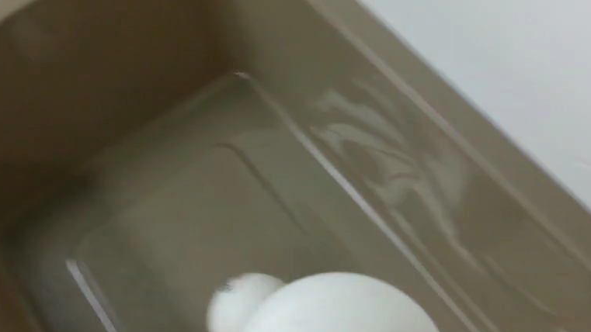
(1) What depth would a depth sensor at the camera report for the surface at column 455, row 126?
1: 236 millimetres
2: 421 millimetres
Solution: 1
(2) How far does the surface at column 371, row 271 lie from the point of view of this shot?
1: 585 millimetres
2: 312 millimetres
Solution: 2
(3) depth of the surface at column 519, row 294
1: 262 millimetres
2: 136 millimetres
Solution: 1
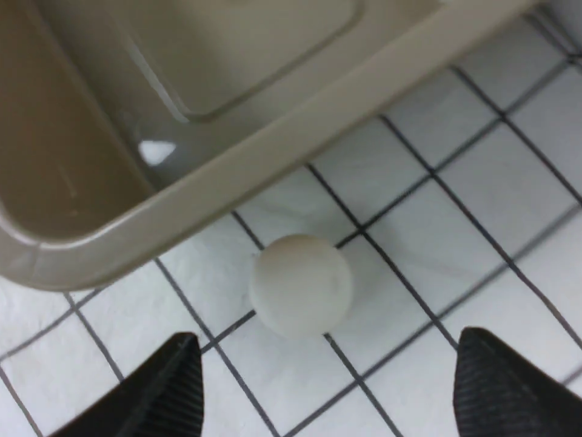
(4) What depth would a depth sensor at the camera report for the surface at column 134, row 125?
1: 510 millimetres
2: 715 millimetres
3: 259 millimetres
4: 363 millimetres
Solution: 3
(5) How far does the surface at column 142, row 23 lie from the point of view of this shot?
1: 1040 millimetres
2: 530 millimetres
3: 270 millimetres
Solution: 3
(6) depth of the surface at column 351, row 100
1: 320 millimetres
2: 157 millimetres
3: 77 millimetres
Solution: 2
